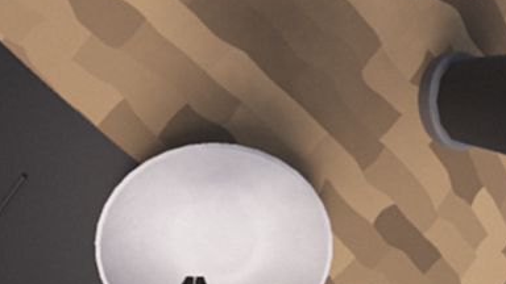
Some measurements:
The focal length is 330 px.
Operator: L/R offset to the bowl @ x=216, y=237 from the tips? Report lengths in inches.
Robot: 0.5 inches to the right
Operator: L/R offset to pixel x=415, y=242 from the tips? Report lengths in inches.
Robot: 8.2 inches to the right
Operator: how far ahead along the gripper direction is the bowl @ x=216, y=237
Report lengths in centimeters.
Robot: 9.5 centimeters
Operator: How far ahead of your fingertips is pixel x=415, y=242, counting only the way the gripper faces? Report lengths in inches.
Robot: 3.9 inches
